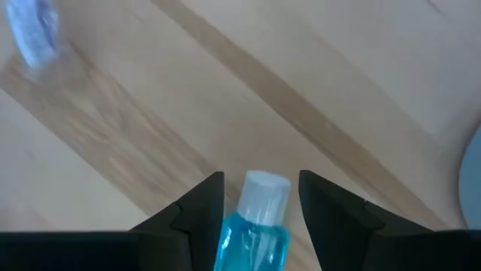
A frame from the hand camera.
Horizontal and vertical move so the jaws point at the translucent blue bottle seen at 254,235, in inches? 0.1 inches to the left, 1.4 inches down
